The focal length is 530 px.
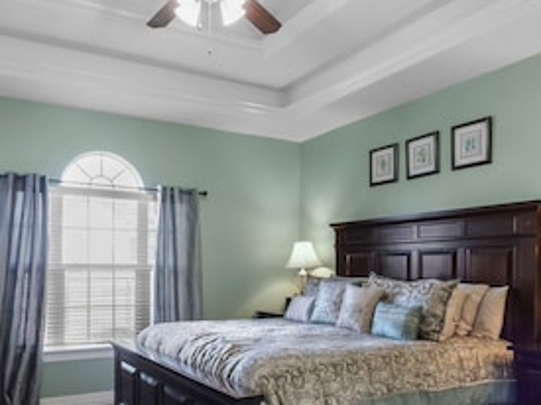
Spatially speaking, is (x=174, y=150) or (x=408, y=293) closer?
(x=408, y=293)

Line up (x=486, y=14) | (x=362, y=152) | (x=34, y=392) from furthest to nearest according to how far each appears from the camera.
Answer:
(x=362, y=152)
(x=34, y=392)
(x=486, y=14)

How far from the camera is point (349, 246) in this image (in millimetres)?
5304

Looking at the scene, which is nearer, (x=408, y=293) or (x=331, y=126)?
(x=408, y=293)

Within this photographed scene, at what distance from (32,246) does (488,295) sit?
3694 millimetres

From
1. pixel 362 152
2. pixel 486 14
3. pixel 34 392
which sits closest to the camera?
pixel 486 14

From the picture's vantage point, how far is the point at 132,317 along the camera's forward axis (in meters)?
5.11

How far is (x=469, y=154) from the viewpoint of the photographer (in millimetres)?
4378

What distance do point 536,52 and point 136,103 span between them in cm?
319

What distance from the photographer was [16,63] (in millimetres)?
4206

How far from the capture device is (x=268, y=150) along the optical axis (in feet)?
20.0

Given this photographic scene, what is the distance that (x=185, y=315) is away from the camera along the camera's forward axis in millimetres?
5093

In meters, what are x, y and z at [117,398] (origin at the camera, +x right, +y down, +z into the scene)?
(-1.21, 1.54, 3.94)

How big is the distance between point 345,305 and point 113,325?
7.83 ft

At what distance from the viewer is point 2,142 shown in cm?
466

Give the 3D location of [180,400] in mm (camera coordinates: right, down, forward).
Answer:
(-521, 1135, 2881)

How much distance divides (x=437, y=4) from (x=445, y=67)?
20.2 inches

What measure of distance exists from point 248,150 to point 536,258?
321cm

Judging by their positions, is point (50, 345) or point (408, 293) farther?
point (50, 345)

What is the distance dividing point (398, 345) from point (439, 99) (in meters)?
2.41

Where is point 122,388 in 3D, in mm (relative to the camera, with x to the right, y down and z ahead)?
(-1133, 1428, 3853)

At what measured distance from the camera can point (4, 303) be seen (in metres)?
4.36

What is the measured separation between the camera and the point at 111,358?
482 centimetres
